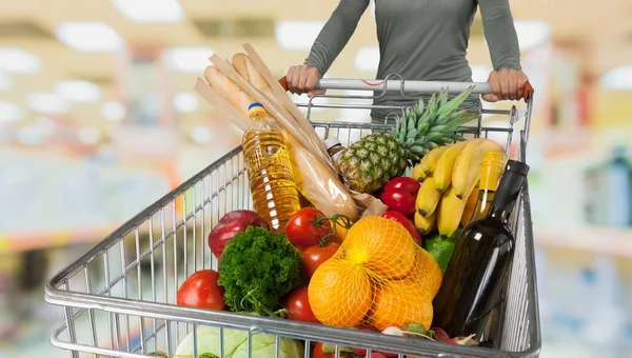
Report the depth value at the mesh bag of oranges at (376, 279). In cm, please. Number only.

118.2

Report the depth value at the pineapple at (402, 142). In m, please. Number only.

1.636

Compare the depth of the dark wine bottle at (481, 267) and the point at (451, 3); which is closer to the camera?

dark wine bottle at (481, 267)

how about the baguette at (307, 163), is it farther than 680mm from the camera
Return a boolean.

True

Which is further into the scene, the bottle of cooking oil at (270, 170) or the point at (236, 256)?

bottle of cooking oil at (270, 170)

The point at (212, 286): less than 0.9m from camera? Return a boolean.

False

